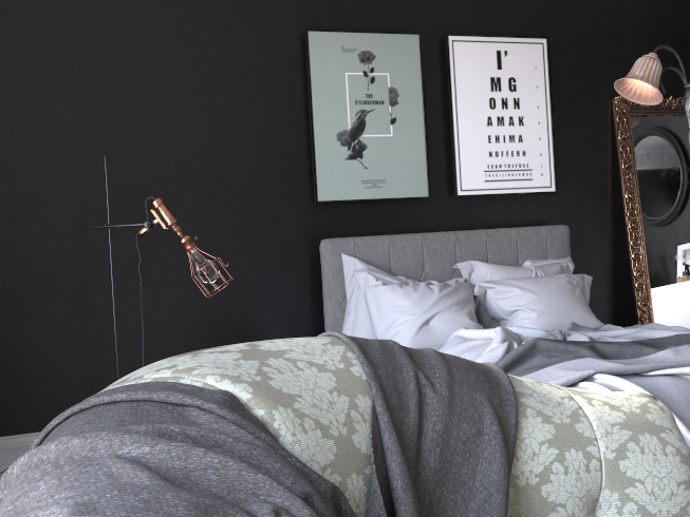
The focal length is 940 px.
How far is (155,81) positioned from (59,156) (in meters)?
0.70

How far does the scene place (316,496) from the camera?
3.74 ft

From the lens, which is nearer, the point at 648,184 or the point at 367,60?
the point at 367,60

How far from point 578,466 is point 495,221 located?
4671mm

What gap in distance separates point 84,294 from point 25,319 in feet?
1.09

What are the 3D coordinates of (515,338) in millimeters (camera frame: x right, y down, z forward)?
(823, 385, 4515)

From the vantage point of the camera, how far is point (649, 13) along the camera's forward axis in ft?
22.1

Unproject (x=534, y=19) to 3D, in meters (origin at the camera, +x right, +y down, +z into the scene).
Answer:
(1.30, -1.65, 6.38)

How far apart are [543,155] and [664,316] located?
4.75 ft

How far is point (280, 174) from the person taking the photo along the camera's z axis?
5726mm

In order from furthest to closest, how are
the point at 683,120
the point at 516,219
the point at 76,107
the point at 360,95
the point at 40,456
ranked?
1. the point at 683,120
2. the point at 516,219
3. the point at 360,95
4. the point at 76,107
5. the point at 40,456

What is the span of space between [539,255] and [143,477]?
214 inches

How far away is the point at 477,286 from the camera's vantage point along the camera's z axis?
5660 mm

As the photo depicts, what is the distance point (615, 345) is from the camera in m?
4.04

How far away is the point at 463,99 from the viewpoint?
6124 mm

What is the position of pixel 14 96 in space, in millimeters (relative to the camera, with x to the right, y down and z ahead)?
(-1814, -892, 5182)

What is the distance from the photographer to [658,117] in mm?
6711

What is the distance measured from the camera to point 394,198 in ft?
19.5

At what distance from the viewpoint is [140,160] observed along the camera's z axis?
17.8ft

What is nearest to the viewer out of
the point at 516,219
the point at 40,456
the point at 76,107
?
the point at 40,456

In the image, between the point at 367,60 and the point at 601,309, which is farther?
the point at 601,309

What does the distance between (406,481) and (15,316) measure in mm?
4241

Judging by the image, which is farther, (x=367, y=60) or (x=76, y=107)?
(x=367, y=60)
